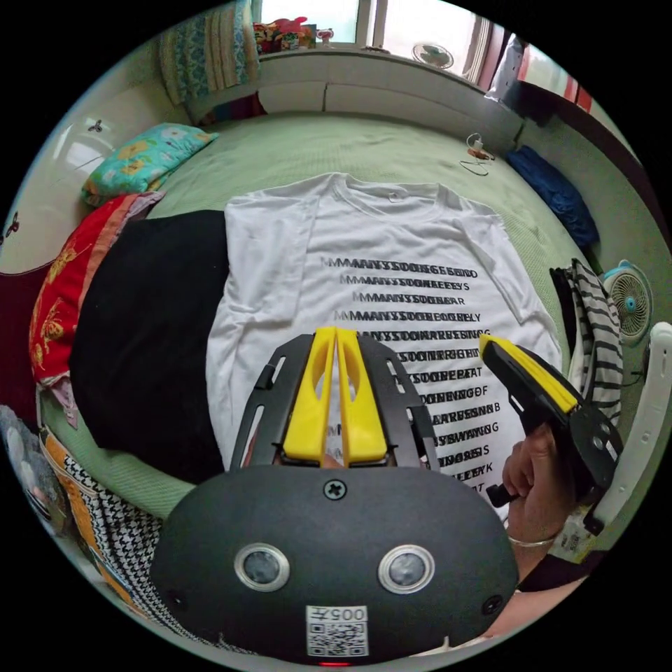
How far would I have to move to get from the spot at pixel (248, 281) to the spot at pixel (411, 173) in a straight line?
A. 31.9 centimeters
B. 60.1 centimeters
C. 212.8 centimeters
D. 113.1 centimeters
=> B. 60.1 centimeters
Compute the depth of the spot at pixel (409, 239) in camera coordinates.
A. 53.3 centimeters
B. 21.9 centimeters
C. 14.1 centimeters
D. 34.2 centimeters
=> D. 34.2 centimeters
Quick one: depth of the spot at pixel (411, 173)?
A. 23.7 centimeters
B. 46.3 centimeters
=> B. 46.3 centimeters
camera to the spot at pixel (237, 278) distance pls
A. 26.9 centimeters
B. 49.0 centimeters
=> A. 26.9 centimeters
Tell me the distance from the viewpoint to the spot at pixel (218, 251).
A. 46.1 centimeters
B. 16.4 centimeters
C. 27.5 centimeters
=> C. 27.5 centimeters
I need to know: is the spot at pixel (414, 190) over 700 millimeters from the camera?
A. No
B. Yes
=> A. No
